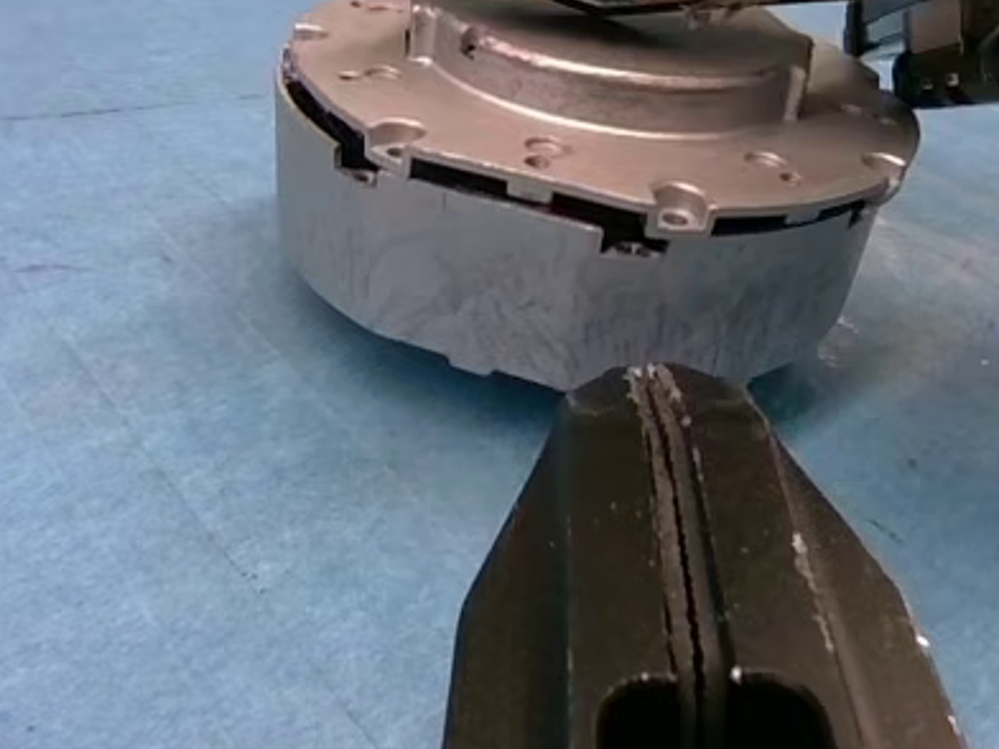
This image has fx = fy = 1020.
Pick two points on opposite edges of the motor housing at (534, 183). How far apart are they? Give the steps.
Physical span ≈ 7.7 cm
Edge pixels: (275, 150), (869, 227)
Apparent span = √((869 − 275)² + (227 − 150)²) = 599 px
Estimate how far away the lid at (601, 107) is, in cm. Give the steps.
Physical span ≈ 8.3 cm
Edge pixels: (287, 68), (915, 146)
Apparent span = √((915 − 287)² + (146 − 68)²) = 633 px
Depth = focal length × physical span / apparent span = 1020 × 8.3 / 633 = 13.4 cm
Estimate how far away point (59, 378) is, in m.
0.130
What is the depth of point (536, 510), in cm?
7.7
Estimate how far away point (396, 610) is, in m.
0.104
